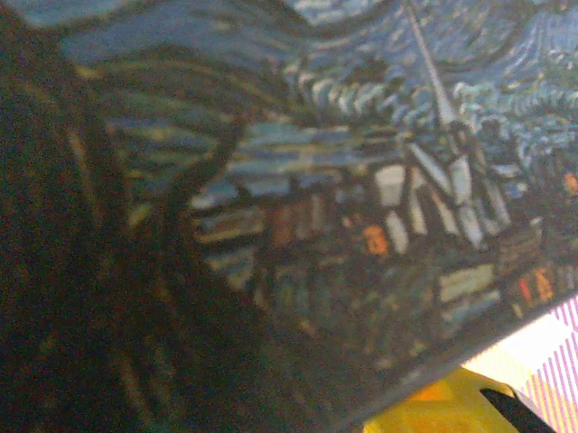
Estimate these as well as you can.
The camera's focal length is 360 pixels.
Quick one: depth of point (262,187)? Use meters. No need to be exact. Return JSON.
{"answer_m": 0.06}
Quick one: depth of point (219,118)? Use meters. No need to be exact. Return JSON.
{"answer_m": 0.06}
Quick one: depth of point (107,234)? Use meters. No need to be exact. Return JSON.
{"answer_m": 0.05}
Quick one: depth of point (41,211)? Use meters. No need to be exact. Return JSON.
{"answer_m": 0.05}
Quick one: depth of point (317,188)? Use meters. No need to be exact. Return JSON.
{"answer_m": 0.06}
Quick one: depth of point (142,390)? Use meters. No need to be exact. Return JSON.
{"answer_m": 0.05}
Estimate the distance from the camera to point (521,358). Use meters. No need to be exact. Return JSON.
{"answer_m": 0.56}
Between point (142,390) and point (317,188), what's the distance? Use meters. No need to be exact. Return JSON.
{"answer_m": 0.04}
